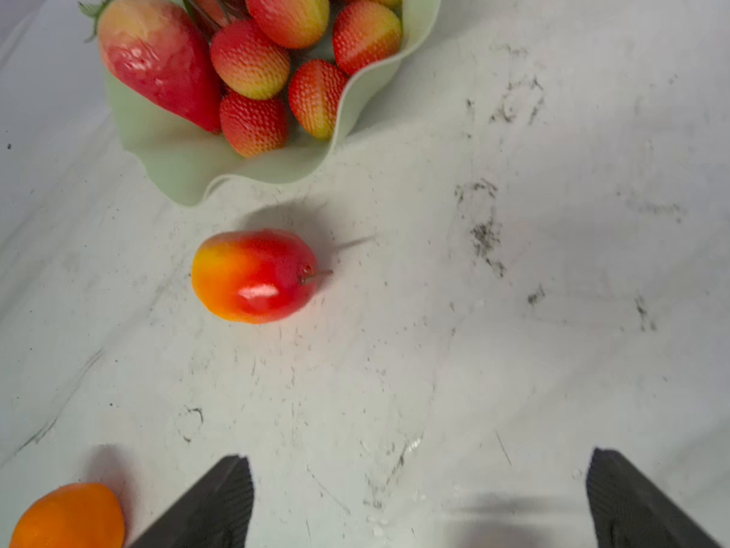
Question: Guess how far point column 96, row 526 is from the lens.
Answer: Depth: 0.273 metres.

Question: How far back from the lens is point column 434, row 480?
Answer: Approximately 0.193 metres.

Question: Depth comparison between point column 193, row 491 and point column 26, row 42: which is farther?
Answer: Point column 26, row 42 is deeper.

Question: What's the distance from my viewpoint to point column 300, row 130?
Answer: Somewhere near 0.252 metres.

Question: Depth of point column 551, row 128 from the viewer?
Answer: That's 0.182 metres.

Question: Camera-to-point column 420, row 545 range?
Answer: I'd say 0.192 metres.

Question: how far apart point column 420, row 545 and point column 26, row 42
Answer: Around 0.622 metres.

